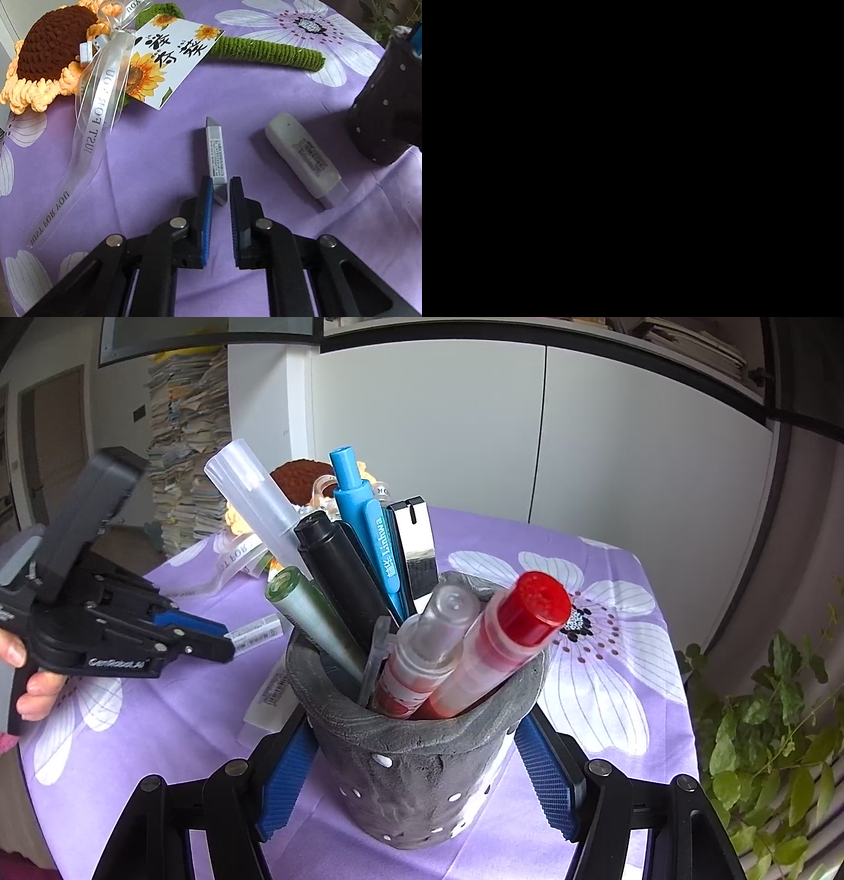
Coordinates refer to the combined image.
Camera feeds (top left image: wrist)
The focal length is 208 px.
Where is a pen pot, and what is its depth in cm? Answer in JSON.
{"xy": [392, 119], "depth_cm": 11.0}
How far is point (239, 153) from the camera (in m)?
0.154
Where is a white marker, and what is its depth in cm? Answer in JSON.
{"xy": [216, 160], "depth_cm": 13.6}
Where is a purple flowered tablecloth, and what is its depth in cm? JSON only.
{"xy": [257, 98], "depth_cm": 18.3}
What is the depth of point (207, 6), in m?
0.290
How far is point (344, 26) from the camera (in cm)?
26.9
